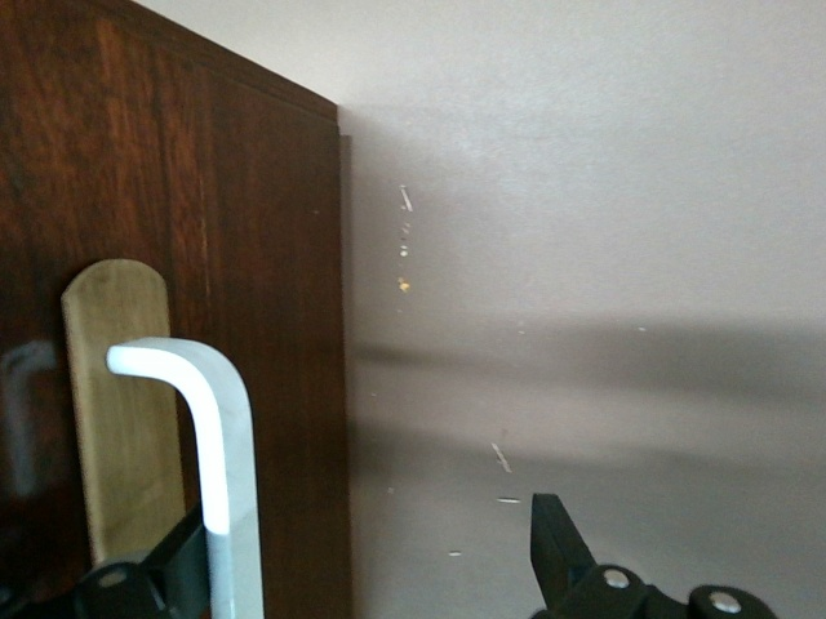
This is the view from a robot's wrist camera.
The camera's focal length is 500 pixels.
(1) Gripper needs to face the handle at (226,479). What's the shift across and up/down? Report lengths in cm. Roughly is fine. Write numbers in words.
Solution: Left by four centimetres, up by three centimetres
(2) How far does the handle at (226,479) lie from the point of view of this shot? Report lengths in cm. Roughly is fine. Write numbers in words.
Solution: Twelve centimetres
